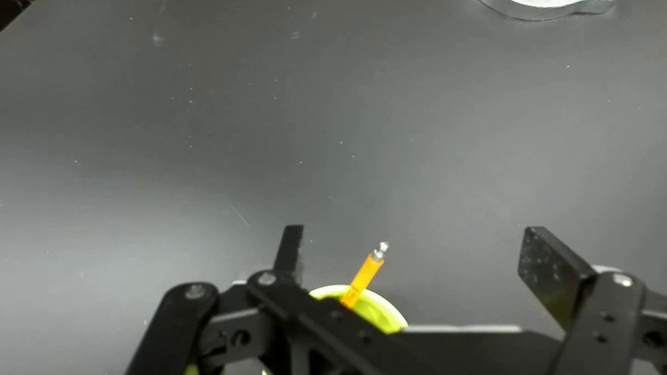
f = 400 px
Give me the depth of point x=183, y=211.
The distance from the camera to point x=183, y=211 is 341 millimetres.
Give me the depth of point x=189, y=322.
The distance from the camera to point x=189, y=322 is 95 millimetres.
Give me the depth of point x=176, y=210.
The distance from the camera to point x=176, y=210 is 341 millimetres.
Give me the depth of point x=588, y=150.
The distance from the camera to point x=588, y=150 is 355 millimetres.
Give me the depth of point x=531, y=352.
The distance from the camera to point x=531, y=352 is 87 millimetres.
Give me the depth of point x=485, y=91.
The distance from the camera to point x=485, y=91 is 369 millimetres.
